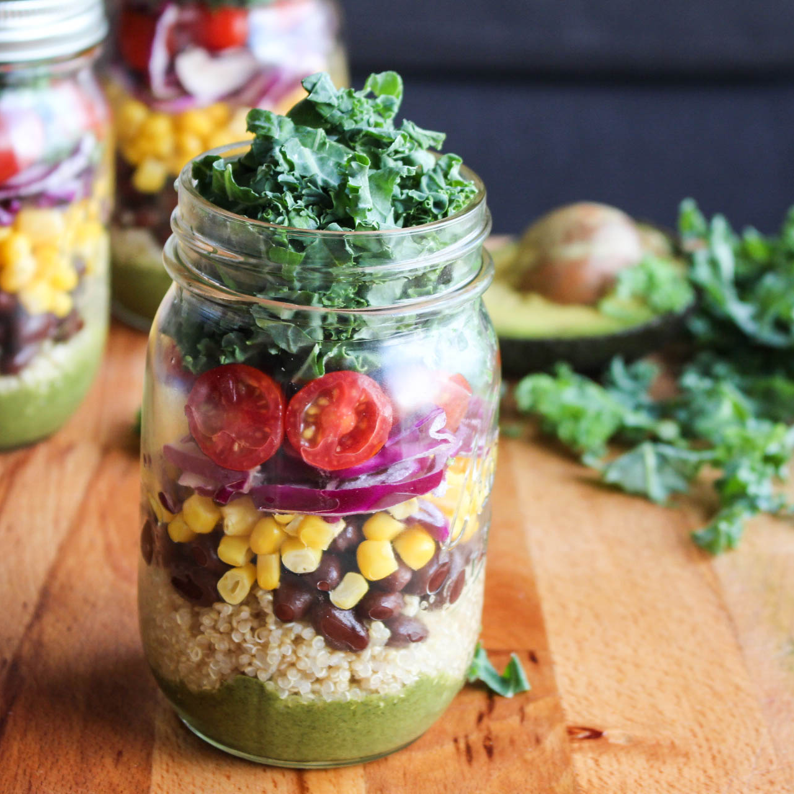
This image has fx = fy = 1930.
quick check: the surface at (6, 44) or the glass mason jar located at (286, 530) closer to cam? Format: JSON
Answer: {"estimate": "glass mason jar located at (286, 530)"}
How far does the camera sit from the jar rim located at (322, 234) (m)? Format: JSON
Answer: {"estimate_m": 0.405}
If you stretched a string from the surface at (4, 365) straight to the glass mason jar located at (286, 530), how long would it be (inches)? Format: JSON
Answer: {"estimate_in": 6.6}
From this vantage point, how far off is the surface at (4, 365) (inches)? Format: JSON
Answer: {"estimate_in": 22.1}
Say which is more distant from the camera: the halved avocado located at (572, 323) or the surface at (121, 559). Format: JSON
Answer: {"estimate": "halved avocado located at (572, 323)"}
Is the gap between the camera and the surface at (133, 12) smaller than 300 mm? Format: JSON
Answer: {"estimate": false}
